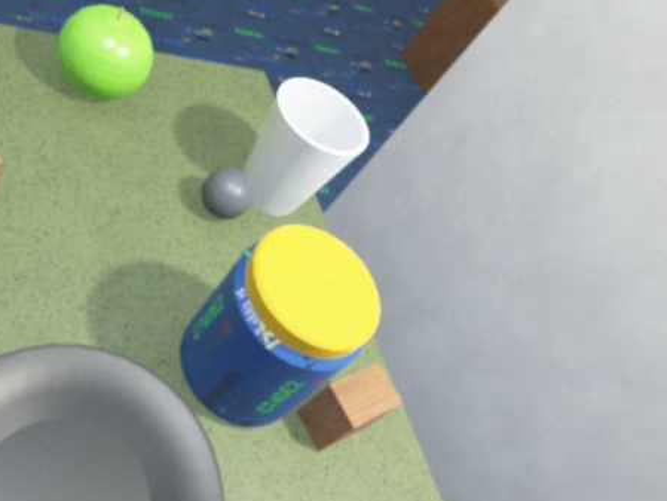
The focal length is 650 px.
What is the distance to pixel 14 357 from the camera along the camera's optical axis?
330 mm

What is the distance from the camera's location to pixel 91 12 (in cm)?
45.7

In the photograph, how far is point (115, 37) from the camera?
454mm

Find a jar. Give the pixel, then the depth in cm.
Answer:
(278, 326), 33.4 cm

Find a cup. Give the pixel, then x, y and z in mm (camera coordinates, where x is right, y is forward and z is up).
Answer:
(294, 156), at (-29, 473, 68)

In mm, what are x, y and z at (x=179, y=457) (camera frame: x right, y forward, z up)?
(-86, 360, -115)

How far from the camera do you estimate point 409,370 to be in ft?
2.685

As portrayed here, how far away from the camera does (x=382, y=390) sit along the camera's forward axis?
1.409 feet

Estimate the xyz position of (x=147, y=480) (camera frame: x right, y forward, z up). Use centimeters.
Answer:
(-10.2, 35.2, -12.6)

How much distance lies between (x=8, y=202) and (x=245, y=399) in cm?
20.0

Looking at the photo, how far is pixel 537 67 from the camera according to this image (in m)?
0.679

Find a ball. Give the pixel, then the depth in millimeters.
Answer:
(226, 194), 468 millimeters

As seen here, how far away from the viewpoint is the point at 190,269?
45.4cm

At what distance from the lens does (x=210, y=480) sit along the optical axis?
35.6cm
